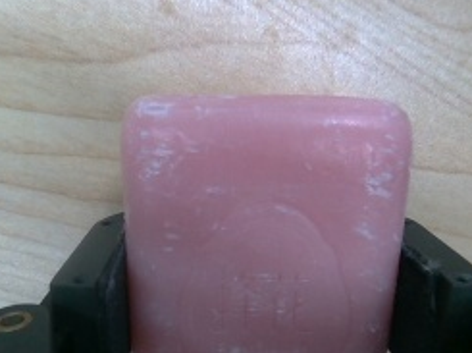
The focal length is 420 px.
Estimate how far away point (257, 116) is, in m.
0.068
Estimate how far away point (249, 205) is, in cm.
7.0
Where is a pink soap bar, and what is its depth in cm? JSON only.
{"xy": [266, 176], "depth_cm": 6.9}
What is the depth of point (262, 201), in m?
0.070
